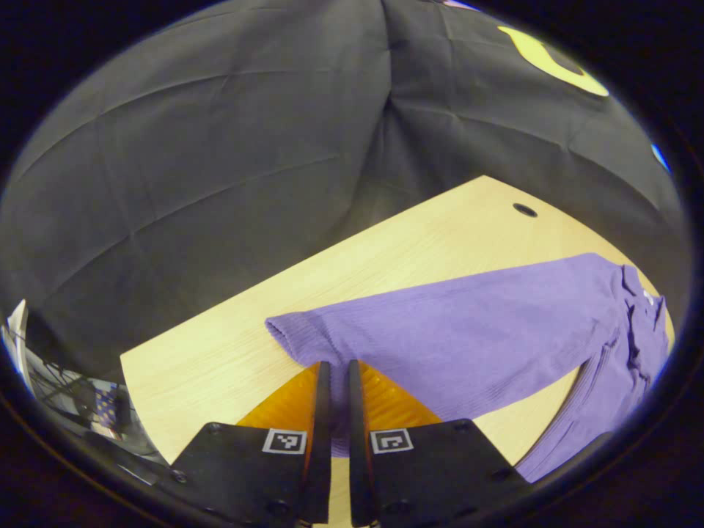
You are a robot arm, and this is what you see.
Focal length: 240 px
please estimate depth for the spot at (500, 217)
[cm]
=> 36.7
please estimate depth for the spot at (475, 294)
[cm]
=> 21.7
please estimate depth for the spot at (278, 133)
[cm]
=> 57.2
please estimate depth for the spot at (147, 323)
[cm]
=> 53.3
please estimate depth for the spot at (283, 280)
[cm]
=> 25.4
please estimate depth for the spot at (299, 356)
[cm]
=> 15.5
